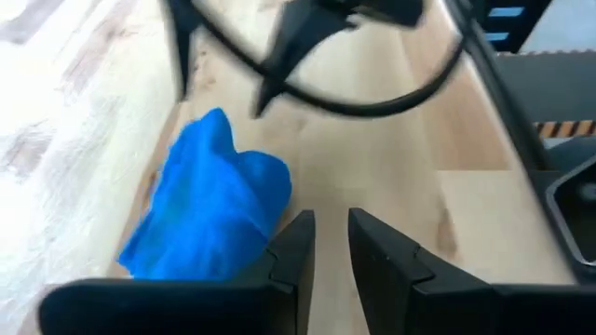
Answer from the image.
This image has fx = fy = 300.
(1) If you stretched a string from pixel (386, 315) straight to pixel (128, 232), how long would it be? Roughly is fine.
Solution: 16 cm
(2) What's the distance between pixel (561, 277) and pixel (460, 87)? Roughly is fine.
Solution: 14 cm
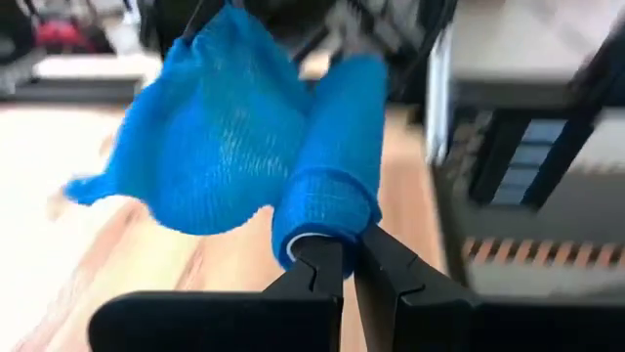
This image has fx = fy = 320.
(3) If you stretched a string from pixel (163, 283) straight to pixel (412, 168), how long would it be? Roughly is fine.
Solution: 27 cm
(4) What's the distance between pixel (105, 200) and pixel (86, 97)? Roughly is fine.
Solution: 26 cm
